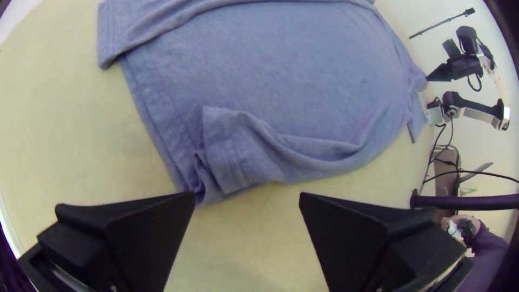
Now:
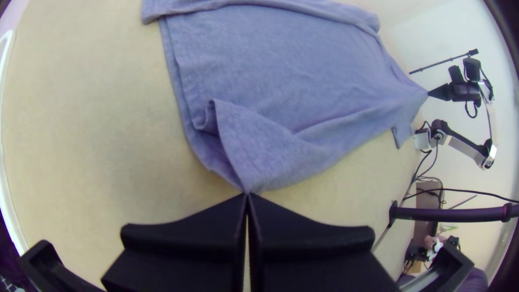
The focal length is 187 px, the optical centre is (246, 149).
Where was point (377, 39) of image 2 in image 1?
[374, 12]
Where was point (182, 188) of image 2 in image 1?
[193, 251]
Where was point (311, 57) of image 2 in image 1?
[310, 56]
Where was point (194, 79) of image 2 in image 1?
[175, 130]
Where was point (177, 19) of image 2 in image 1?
[138, 53]
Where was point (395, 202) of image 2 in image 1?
[415, 191]
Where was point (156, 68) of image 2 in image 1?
[129, 127]
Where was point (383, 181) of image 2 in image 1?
[402, 175]
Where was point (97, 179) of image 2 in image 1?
hidden
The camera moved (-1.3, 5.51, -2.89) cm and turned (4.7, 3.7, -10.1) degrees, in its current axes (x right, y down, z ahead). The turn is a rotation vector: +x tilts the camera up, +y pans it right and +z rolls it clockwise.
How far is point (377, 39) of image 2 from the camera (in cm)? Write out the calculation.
Same point in image 1: (374, 12)
Lens distortion: too large to triangulate
Depth by eye ≈ 41.4 cm
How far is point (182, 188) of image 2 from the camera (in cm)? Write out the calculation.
Same point in image 1: (193, 251)
Lens distortion: too large to triangulate
Depth by eye ≈ 16.0 cm
